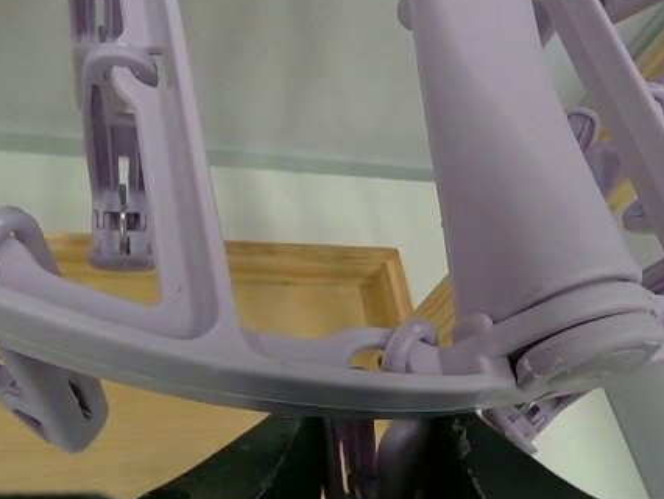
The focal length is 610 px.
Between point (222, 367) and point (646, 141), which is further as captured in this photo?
point (646, 141)

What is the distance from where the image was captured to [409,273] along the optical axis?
64.6cm

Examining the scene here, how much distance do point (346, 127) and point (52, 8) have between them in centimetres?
29.4

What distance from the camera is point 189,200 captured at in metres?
0.098

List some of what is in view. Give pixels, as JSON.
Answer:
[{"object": "hanger", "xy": [127, 343]}]

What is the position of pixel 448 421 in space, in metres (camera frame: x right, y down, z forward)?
(0.020, 0.030, 0.103)

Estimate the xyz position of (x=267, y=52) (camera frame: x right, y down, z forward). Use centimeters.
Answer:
(-5.7, -17.9, 57.9)

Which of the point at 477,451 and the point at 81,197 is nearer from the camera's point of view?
the point at 477,451

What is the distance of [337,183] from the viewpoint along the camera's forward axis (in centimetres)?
68.8

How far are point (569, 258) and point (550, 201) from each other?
0.011 meters

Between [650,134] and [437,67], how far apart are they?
5.6 centimetres

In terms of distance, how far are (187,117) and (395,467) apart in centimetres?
6.9

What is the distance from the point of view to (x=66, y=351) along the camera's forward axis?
3.26 inches

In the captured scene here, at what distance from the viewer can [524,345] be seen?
0.326 ft

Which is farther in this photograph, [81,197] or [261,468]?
[81,197]

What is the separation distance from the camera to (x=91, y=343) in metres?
0.082

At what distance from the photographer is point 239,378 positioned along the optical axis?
0.085m

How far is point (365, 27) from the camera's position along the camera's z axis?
576 millimetres
